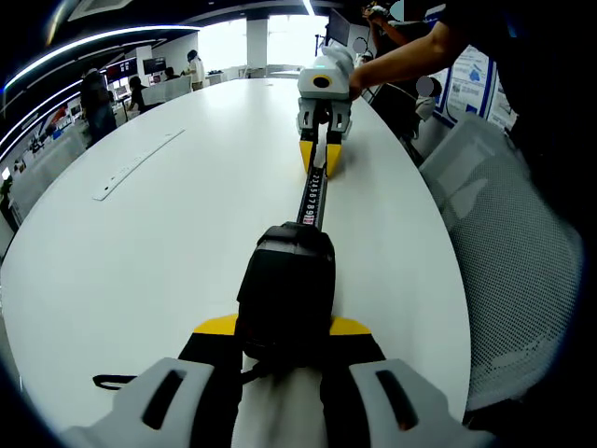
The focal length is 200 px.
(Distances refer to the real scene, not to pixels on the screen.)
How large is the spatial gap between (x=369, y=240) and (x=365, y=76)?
1.056 feet

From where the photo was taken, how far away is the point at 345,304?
0.523 ft

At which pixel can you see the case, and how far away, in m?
[284, 285], 0.083 m

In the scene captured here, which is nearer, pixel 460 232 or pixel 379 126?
pixel 460 232

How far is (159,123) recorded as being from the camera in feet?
1.670

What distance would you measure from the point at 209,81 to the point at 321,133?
5.148 metres

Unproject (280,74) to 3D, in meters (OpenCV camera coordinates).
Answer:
(-0.203, -2.781, 2.785)

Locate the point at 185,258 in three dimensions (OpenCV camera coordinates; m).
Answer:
(-0.108, 0.031, 0.180)

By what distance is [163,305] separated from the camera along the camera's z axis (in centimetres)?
14.3

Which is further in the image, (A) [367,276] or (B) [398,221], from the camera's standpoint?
(B) [398,221]

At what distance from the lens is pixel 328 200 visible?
25.1 cm

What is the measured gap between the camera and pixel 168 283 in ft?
0.520

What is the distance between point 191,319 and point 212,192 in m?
0.168

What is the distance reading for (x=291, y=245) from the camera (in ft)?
0.295

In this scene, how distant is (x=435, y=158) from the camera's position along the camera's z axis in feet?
1.020

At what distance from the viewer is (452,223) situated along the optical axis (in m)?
0.286

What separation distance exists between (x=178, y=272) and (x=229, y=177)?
0.159m

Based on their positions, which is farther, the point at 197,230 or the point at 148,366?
the point at 197,230
